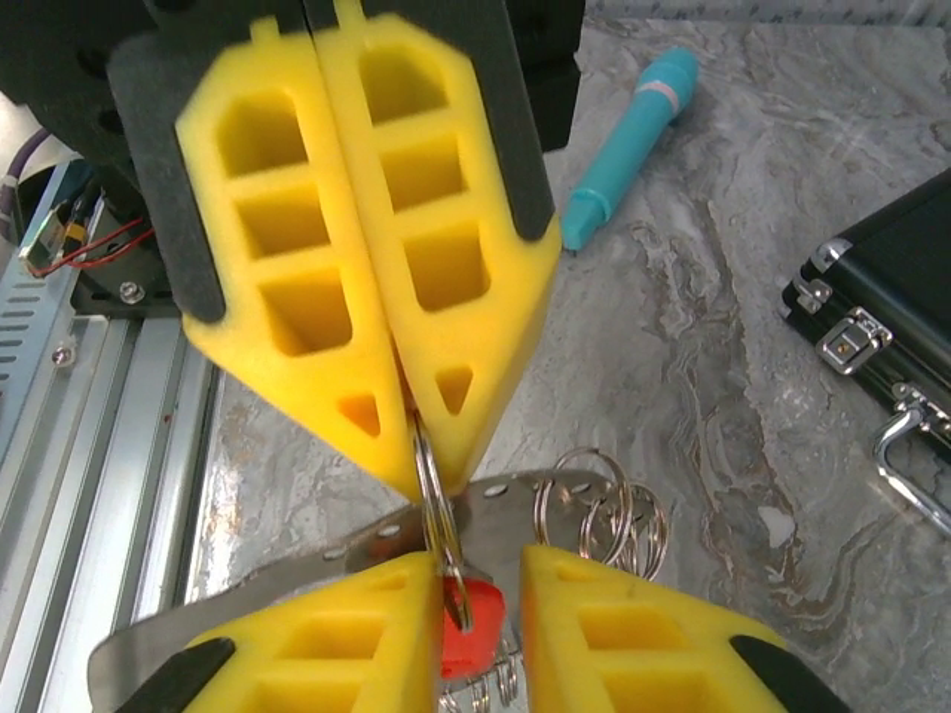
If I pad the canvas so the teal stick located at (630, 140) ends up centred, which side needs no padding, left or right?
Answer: left
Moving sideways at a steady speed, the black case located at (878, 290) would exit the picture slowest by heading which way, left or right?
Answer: left
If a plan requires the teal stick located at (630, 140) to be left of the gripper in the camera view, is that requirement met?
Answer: no
